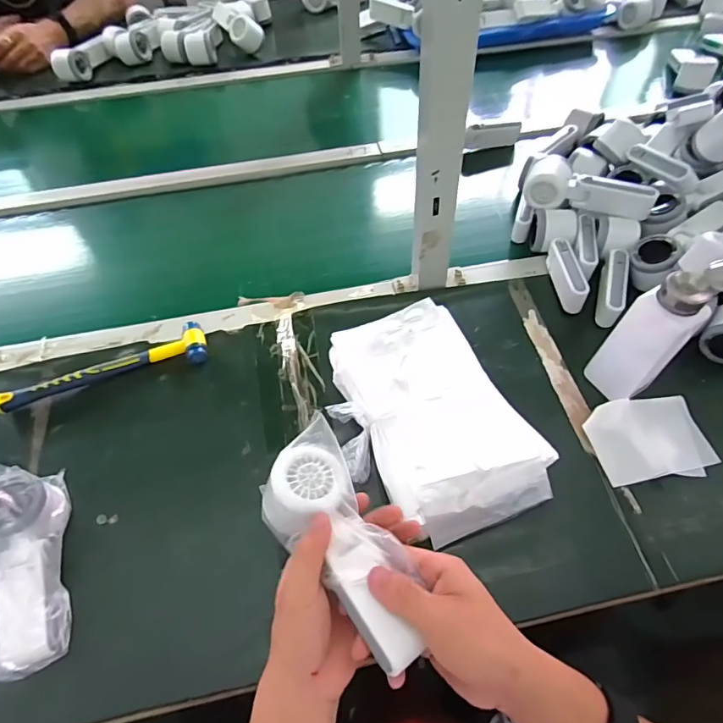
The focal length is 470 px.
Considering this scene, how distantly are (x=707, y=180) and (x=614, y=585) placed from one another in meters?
0.57

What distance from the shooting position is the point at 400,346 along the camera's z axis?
526 millimetres

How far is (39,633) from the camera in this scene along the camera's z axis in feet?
1.35

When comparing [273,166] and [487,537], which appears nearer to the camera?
[487,537]

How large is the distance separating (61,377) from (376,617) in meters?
0.48

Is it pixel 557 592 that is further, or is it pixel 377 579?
pixel 557 592

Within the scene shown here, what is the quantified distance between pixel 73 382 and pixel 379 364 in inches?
14.65

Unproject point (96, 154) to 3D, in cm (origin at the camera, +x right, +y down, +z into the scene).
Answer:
(-83.5, -65.2, 153.2)

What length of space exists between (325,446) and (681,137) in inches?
29.78

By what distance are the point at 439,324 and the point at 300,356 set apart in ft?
0.58

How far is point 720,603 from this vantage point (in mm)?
1145

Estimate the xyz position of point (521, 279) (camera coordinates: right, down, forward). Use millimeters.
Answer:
(221, -112, 647)

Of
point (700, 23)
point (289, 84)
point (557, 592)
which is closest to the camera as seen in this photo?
point (557, 592)

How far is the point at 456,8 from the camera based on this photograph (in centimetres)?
38.3

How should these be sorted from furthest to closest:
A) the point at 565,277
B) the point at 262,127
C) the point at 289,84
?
the point at 262,127, the point at 289,84, the point at 565,277

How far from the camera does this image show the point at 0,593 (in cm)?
42.0

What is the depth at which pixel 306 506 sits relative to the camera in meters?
0.34

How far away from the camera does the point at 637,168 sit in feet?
2.29

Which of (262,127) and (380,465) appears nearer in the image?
(380,465)

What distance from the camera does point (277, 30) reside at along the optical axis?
4.103ft

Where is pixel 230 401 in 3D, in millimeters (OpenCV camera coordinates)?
(-156, 49, 567)

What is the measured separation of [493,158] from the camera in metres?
0.88

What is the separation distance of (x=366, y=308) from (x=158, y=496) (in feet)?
1.10
